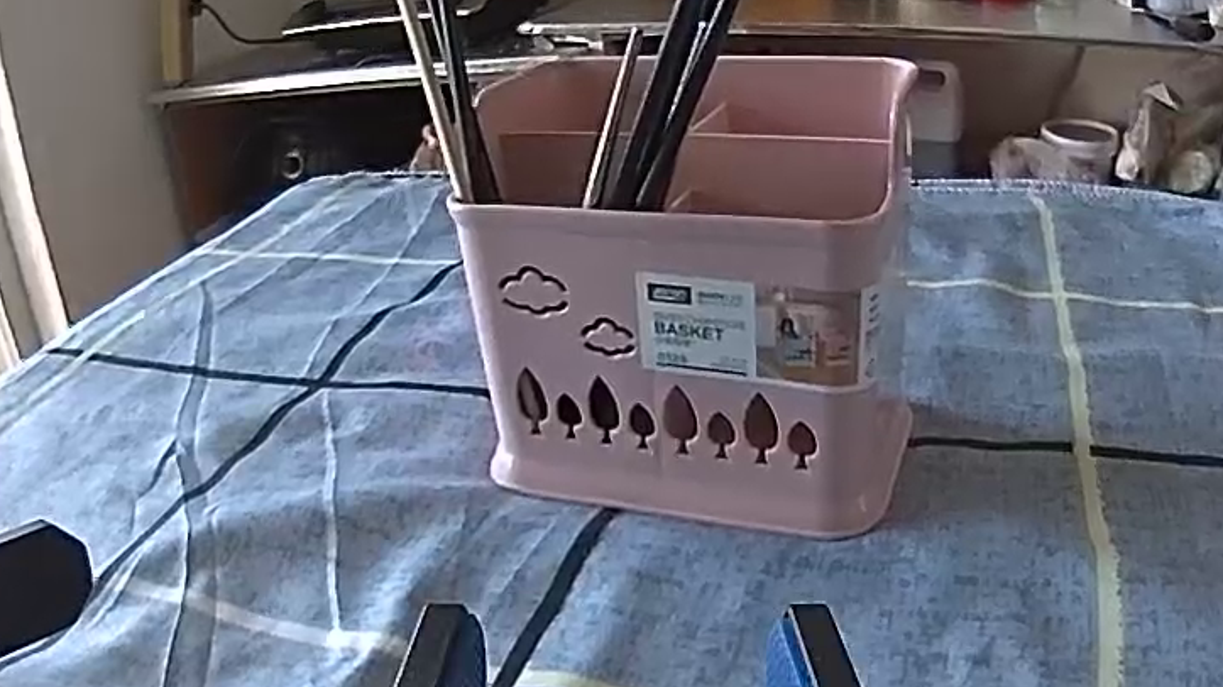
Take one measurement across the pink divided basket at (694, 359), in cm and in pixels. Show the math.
Physical size ≈ 14.2 cm
Opposite edges: (469, 287), (900, 298)
Apparent size = √((900 - 469)² + (298 - 287)²) = 431 px
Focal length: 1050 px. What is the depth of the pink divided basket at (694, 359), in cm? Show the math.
Distance from the camera = focal length · physical size / apparent size = 1050 · 14.2 / 431 = 34.6 cm
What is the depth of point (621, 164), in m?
0.302
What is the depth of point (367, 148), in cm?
158.4
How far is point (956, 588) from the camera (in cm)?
29.7
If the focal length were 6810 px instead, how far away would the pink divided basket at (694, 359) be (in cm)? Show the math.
Distance from the camera = focal length · physical size / apparent size = 6810 · 14.2 / 431 = 224.4 cm
